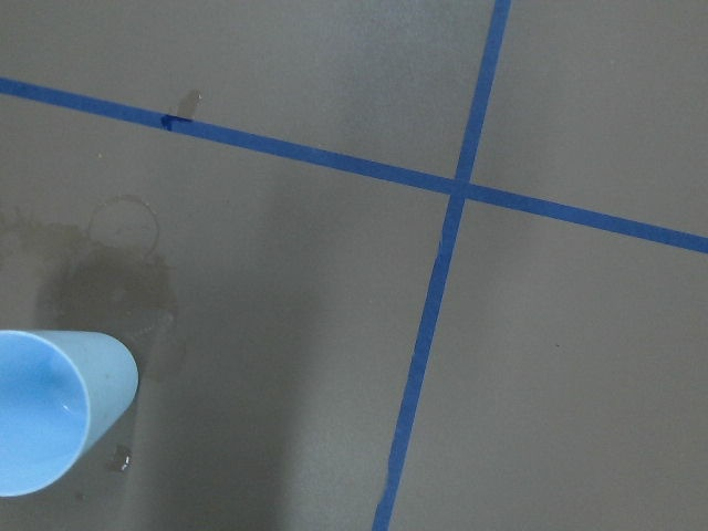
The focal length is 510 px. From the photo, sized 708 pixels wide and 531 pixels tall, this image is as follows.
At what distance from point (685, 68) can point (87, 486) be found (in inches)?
18.44

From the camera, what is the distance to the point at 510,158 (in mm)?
329

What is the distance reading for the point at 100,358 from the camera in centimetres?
27.0

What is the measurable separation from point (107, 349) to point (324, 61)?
8.59 inches

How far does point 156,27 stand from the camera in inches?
12.76

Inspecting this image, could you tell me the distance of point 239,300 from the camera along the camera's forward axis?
12.73 inches

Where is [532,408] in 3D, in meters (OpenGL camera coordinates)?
(0.114, -0.093, -0.327)

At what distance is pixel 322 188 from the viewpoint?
0.325m

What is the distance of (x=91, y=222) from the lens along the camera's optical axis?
0.321m

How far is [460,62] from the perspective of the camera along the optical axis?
328 millimetres

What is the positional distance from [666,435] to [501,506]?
0.382ft

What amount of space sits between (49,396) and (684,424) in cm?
40.1

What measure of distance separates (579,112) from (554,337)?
0.147 metres

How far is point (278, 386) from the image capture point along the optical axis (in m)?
0.323

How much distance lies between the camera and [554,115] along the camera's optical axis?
1.081ft

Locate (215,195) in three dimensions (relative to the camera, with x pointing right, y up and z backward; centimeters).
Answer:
(-8.8, 4.3, -32.4)

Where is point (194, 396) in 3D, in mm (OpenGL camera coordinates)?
(-101, -84, -322)

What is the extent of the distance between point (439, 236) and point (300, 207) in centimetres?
9.1
